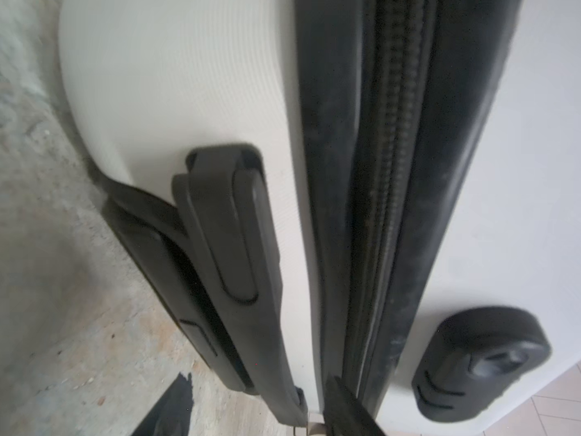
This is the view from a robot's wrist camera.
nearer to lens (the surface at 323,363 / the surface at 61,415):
The surface at 61,415
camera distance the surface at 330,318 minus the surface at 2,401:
4.5 cm
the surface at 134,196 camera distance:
8.9 cm
